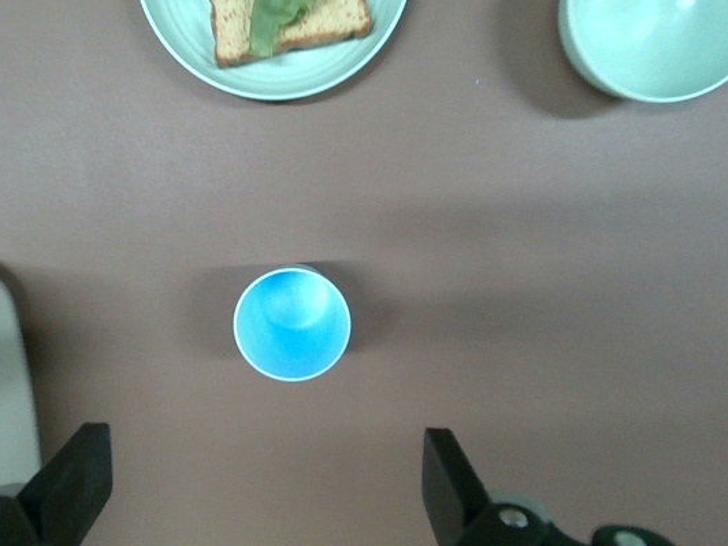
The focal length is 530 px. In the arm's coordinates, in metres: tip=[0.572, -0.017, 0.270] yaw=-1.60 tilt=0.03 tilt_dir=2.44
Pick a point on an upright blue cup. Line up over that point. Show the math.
Upright blue cup: pixel (293, 322)
Where the gripper would land: (294, 298)
Error right in the picture ≈ -0.001 m
Error up in the picture ≈ -0.021 m
Picture right, in the arm's axes = (cos(yaw), sin(yaw)) = (cos(-1.60), sin(-1.60)) = (-0.029, -1.000)
Picture up, in the arm's axes = (-sin(yaw), cos(yaw)) = (1.000, -0.029)
Move = error right × picture right + error up × picture up = -0.001 × (-0.029, -1.000) + (-0.021) × (1.000, -0.029) = (-0.021, 0.002) m
Goal = tip + move = (0.572, -0.017) + (-0.021, 0.002) = (0.551, -0.015) m
Length of the move = √((-0.021)² + 0.002²) = 0.021 m
Lined up before moving (within 0.02 m)? 0.021 ≥ 0.02, so no
